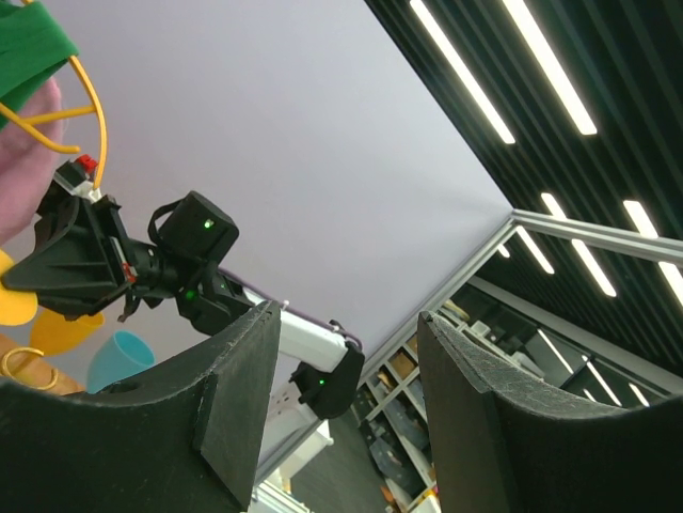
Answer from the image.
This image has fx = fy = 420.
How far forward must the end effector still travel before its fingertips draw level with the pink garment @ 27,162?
21.9 cm
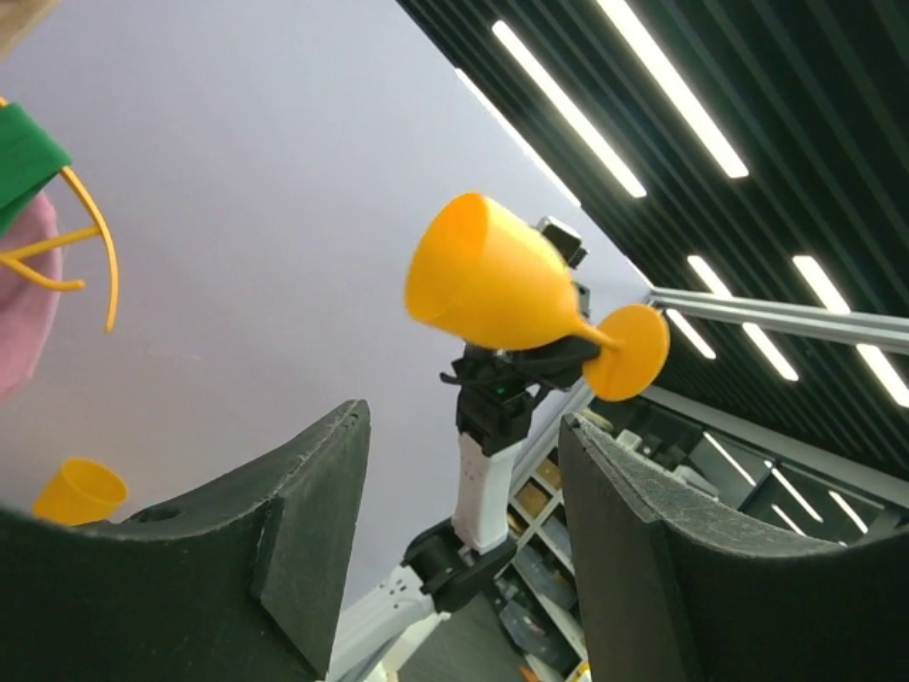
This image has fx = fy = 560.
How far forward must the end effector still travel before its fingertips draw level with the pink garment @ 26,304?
17.8 cm
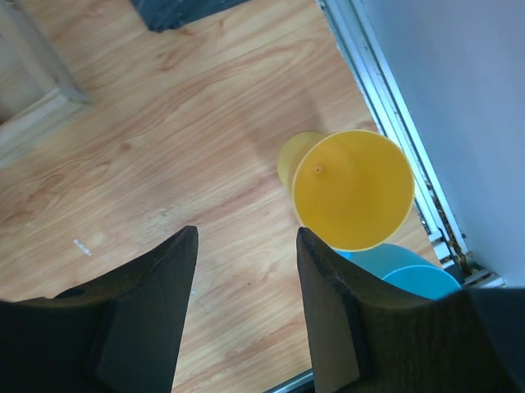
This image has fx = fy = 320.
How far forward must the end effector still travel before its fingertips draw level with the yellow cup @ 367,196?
8.0 cm
